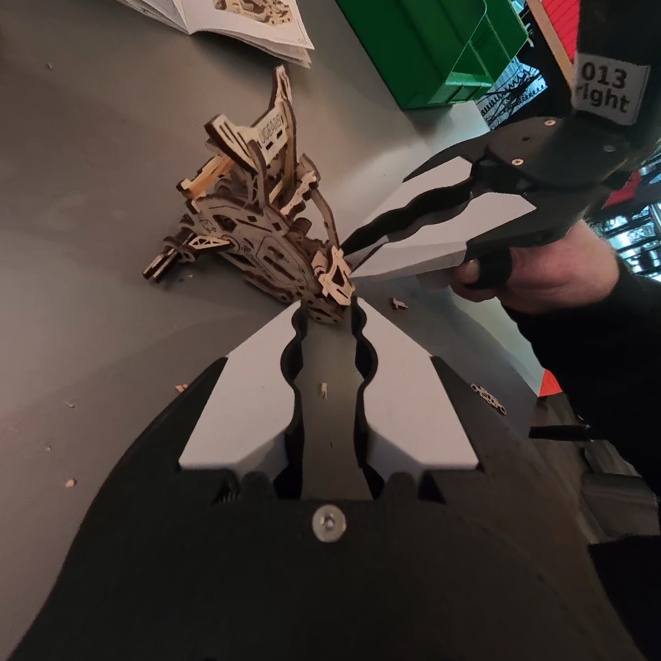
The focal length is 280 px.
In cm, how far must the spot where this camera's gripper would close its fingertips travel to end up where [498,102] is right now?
340.7

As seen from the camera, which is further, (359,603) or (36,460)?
(36,460)

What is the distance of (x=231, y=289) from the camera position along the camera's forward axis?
5.86 inches

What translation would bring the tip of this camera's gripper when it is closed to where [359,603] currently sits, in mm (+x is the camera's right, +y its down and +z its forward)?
(4, 55, -111)

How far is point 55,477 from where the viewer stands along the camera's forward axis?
0.095 m

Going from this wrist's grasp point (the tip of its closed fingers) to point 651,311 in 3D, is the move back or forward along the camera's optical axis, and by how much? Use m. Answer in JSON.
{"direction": "forward", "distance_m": 0.037}

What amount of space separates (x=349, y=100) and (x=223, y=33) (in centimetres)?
12.5

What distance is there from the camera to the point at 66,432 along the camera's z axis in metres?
0.099

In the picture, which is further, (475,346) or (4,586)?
(475,346)

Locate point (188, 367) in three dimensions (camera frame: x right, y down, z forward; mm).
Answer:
(-65, 17, 127)

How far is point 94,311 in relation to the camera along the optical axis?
0.113 meters

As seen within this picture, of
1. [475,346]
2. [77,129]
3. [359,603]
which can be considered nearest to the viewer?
[359,603]

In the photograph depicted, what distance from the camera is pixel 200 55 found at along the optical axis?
0.181m

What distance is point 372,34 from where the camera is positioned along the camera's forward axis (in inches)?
11.96

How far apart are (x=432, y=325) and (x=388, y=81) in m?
0.292

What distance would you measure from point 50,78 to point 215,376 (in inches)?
6.53

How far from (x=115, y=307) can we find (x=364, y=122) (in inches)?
11.01

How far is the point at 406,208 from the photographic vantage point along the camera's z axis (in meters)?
0.168

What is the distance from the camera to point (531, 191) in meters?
0.154

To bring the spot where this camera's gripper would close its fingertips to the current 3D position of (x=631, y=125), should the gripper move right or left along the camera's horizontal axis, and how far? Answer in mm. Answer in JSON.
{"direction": "right", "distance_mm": 153}

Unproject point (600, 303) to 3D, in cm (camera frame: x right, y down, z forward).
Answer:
(18.6, -1.8, 19.1)

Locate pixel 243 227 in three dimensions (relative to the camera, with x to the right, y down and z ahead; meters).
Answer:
(-0.038, -0.045, 0.121)

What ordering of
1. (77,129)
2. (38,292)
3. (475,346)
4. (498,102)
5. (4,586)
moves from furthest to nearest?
(498,102) → (475,346) → (77,129) → (38,292) → (4,586)

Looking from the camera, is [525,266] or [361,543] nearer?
[361,543]

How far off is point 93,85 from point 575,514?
2636 mm

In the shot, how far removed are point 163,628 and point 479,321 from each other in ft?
1.026

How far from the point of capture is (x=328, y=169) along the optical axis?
22.2 centimetres
